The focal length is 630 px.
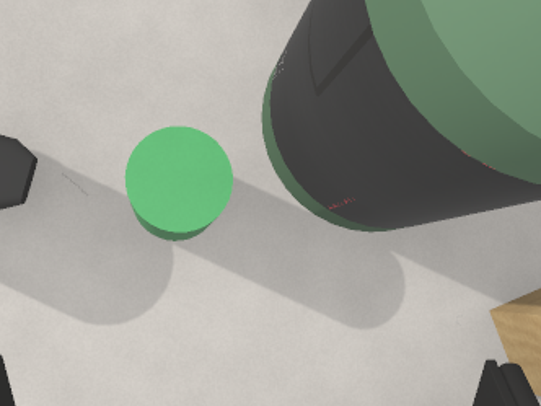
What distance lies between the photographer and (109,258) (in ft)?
0.58

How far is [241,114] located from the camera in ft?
0.62

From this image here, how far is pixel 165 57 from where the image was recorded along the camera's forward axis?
188mm

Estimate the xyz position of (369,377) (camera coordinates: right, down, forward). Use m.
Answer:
(0.029, 0.052, 0.187)

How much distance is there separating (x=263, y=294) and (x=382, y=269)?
0.04 m

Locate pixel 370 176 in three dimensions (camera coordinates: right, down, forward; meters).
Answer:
(0.021, -0.005, 0.132)

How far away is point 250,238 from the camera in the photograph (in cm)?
18.6

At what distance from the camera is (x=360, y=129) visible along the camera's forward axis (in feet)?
0.39

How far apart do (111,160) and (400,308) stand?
0.10 meters

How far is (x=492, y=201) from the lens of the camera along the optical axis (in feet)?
0.39

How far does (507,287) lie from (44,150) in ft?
0.48

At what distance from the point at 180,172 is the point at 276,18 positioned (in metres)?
0.07

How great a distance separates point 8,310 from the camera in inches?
6.76

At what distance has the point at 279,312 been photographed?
0.18 meters
